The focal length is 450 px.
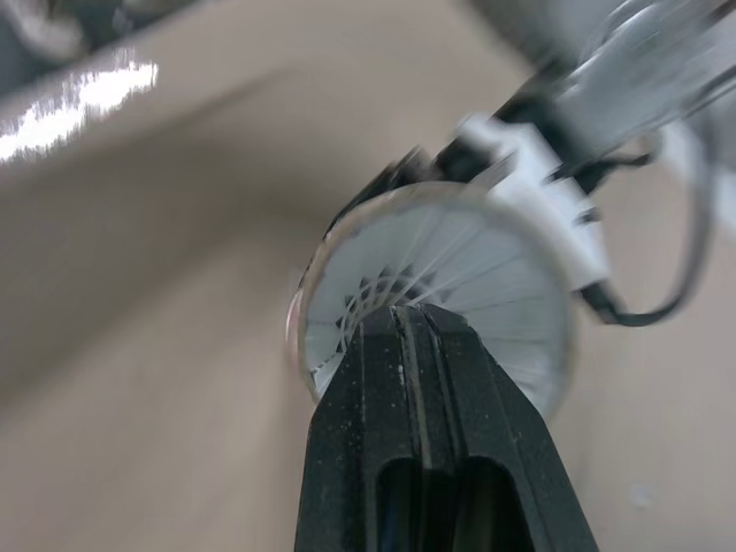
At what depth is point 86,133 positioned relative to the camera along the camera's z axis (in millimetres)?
212

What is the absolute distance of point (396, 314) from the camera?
81 mm

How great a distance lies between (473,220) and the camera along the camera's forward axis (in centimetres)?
11.2

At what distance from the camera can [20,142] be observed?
196 millimetres

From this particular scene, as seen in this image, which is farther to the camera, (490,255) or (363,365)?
(490,255)

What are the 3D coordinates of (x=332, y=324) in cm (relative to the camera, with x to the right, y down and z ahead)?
(-0.9, 1.2, 11.5)

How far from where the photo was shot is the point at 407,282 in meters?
0.117

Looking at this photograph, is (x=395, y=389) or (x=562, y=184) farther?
(x=562, y=184)

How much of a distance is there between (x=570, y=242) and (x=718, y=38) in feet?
0.346

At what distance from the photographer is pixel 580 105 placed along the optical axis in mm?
179

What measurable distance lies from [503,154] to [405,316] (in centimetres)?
10.0

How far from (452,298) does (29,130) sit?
207mm

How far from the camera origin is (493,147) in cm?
16.1

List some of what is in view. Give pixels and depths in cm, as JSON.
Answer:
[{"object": "shuttlecock", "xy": [489, 276], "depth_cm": 11.5}]

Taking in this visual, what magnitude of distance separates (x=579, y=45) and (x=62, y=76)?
23.4 centimetres

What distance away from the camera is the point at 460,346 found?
0.071 metres

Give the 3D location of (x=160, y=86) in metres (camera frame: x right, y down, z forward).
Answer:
(-0.113, -0.104, 0.240)

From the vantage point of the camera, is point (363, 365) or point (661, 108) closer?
point (363, 365)
